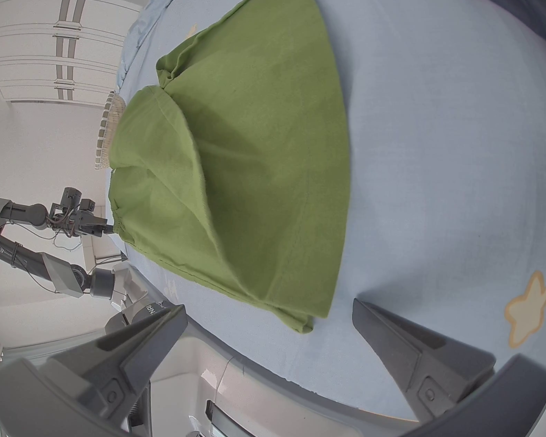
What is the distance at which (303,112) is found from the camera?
92 millimetres

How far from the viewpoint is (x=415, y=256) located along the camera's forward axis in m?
0.069

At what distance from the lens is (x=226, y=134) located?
0.122 m

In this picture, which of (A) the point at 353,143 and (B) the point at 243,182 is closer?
(A) the point at 353,143

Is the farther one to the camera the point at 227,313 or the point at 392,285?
the point at 227,313

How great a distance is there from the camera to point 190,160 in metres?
0.117

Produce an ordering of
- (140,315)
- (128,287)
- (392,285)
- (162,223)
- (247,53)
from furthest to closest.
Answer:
(128,287), (140,315), (162,223), (247,53), (392,285)

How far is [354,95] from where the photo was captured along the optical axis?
3.15 inches

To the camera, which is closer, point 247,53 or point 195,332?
point 247,53

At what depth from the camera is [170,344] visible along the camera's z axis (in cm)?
6.5

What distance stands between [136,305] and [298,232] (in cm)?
31.6

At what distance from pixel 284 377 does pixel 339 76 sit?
21.6 cm

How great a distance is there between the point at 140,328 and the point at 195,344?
0.547ft

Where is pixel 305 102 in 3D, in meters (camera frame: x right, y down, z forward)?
(0.019, -0.065, 0.090)

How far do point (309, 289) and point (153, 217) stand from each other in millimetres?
200

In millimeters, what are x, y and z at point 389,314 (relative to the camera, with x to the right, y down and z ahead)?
(52, 42, 66)

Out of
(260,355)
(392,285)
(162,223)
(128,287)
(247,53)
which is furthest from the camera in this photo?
(128,287)

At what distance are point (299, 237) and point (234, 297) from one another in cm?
8.0

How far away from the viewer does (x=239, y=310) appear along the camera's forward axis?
0.466ft

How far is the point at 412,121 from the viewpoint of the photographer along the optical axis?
0.066 m

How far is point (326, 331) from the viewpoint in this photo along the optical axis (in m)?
0.097

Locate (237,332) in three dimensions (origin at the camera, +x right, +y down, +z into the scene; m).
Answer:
(-0.032, 0.104, 0.147)

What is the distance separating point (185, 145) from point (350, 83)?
115 mm
